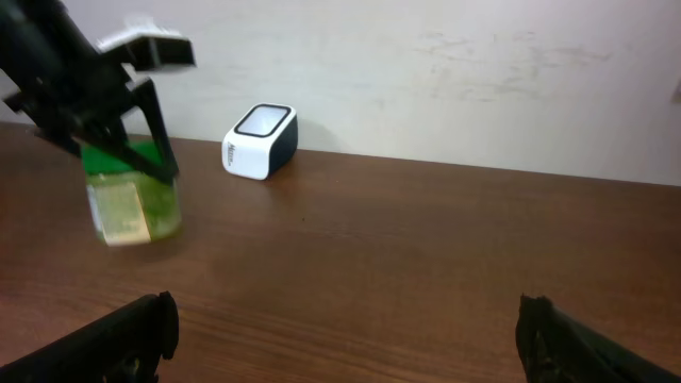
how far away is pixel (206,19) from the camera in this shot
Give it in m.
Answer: Close to 0.592 m.
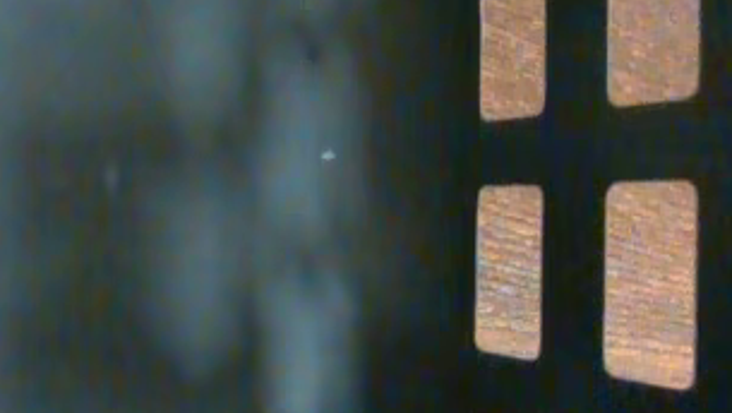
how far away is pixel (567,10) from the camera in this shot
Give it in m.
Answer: Close to 0.116 m.
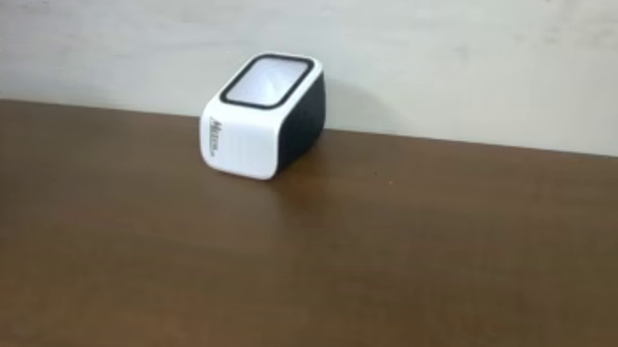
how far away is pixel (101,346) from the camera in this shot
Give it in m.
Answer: Close to 0.369 m.
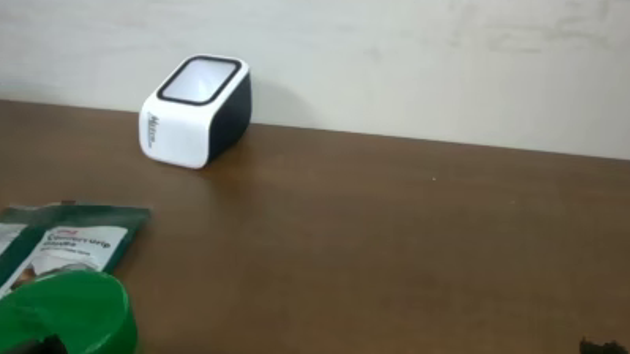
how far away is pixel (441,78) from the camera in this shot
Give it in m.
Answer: Close to 0.586 m.
